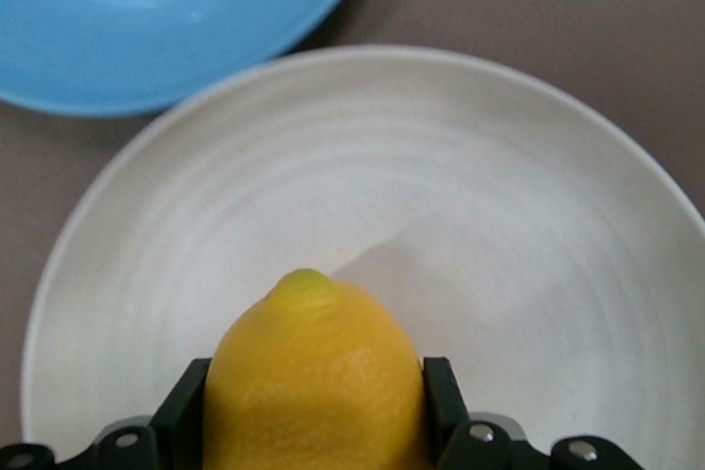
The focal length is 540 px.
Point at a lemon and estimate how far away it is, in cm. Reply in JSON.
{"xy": [316, 401], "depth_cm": 12.2}
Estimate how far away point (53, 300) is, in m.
0.17
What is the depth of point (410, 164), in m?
0.18
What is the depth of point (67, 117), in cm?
20.0
